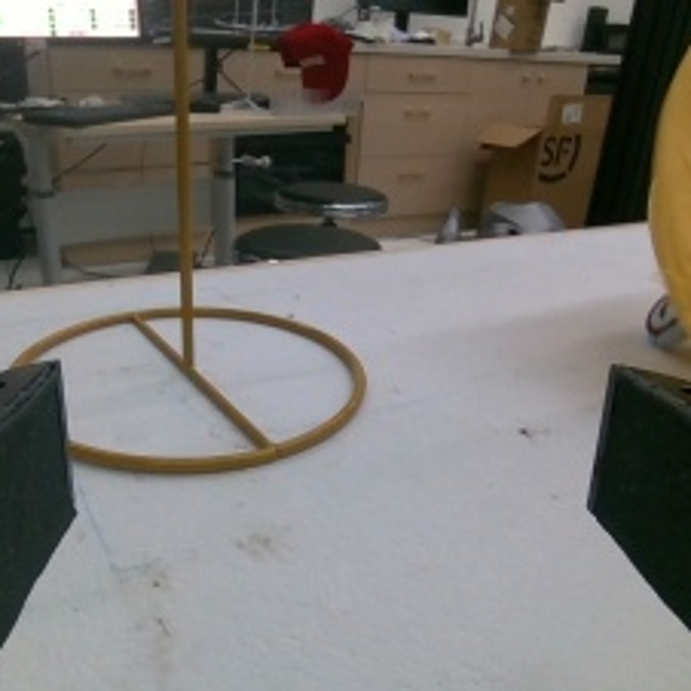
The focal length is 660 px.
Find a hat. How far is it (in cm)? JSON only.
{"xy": [313, 47], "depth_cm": 170.4}
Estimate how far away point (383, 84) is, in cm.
288.3
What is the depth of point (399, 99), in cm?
294.2
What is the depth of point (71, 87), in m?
2.300
